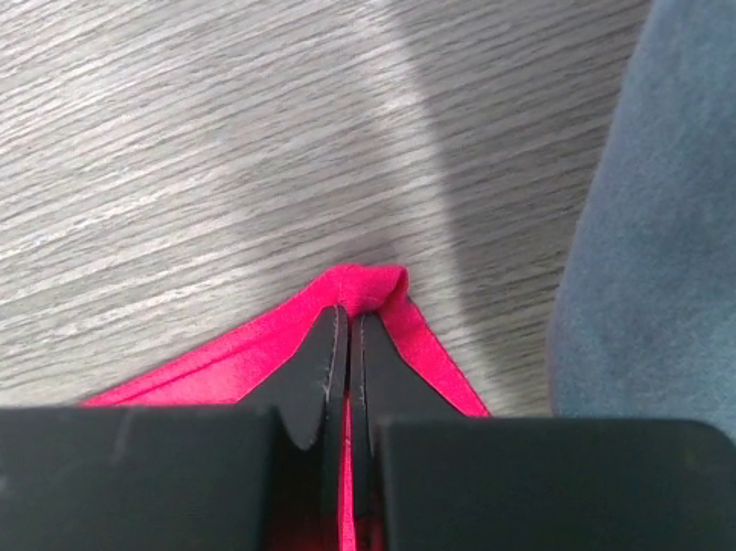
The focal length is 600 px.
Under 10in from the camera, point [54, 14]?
yes
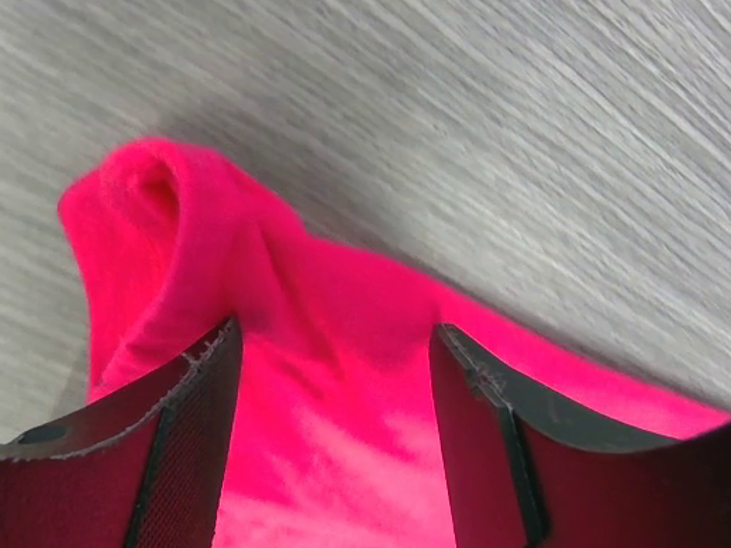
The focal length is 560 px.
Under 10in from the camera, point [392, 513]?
yes
